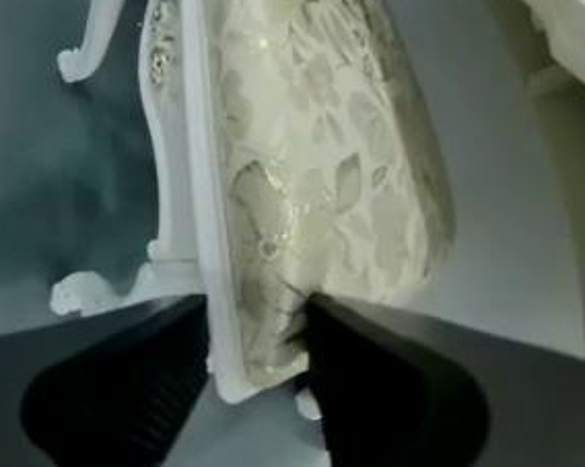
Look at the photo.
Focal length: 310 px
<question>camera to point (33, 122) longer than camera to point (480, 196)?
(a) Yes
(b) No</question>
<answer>(b) No</answer>
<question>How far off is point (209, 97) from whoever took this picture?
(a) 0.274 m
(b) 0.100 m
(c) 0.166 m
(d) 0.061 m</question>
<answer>(b) 0.100 m</answer>
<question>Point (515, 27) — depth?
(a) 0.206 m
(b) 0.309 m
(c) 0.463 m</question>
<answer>(b) 0.309 m</answer>
